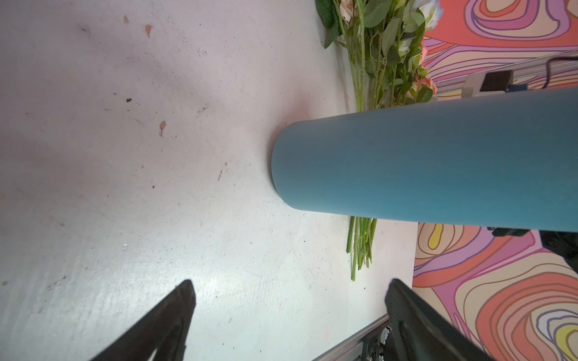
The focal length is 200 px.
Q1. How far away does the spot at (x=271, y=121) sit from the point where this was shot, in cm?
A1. 22.4 centimetres

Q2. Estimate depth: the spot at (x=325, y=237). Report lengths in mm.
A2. 304 millimetres

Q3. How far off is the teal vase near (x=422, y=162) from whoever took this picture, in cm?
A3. 12.6 centimetres

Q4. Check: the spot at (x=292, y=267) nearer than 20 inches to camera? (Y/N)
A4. Y

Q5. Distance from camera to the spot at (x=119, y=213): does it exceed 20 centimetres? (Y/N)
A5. N

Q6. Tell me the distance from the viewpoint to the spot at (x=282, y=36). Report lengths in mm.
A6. 231 millimetres

